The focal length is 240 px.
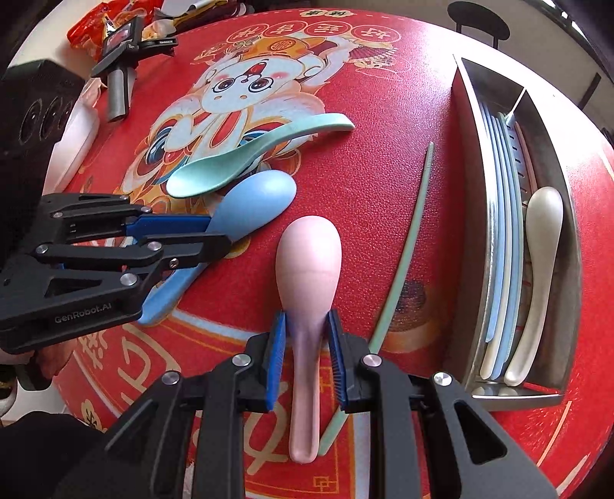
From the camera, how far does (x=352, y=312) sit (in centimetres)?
13.1

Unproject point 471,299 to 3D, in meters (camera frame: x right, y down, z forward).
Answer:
(0.085, 0.023, 0.099)

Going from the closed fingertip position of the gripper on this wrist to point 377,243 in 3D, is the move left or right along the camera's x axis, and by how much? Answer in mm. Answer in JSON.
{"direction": "right", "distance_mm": 43}

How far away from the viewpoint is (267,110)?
185 mm

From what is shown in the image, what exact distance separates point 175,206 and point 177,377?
14.9 cm

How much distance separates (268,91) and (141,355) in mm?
266

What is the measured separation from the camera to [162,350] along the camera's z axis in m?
0.14

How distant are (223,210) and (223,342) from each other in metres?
0.08

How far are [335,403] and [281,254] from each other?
0.305ft

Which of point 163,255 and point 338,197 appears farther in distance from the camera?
point 338,197

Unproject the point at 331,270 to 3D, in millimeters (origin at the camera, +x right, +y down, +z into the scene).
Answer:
(14, 8, 122)

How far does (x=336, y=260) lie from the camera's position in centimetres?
12.7

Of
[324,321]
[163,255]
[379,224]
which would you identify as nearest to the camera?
[163,255]

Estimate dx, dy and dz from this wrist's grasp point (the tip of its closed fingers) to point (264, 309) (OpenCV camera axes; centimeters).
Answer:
(-2.6, -0.4, 1.0)

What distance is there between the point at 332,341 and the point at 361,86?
21.8 centimetres

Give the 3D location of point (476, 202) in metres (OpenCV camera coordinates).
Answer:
(0.103, -0.032, 0.113)

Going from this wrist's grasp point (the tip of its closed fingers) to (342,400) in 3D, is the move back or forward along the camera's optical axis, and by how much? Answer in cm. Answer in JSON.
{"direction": "back", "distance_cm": 6.1}

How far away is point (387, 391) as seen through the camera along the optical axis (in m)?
0.06

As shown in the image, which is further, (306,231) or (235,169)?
(235,169)

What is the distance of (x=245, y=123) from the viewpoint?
0.606 feet

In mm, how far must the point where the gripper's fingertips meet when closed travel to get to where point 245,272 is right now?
50

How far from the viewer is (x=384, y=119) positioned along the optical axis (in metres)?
0.16

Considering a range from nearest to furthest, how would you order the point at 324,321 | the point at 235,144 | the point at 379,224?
the point at 324,321 < the point at 379,224 < the point at 235,144

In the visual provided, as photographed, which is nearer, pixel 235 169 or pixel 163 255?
pixel 163 255

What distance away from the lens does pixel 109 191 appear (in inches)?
7.96

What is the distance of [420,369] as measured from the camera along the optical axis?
11.5cm

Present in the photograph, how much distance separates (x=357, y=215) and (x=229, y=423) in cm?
13.1
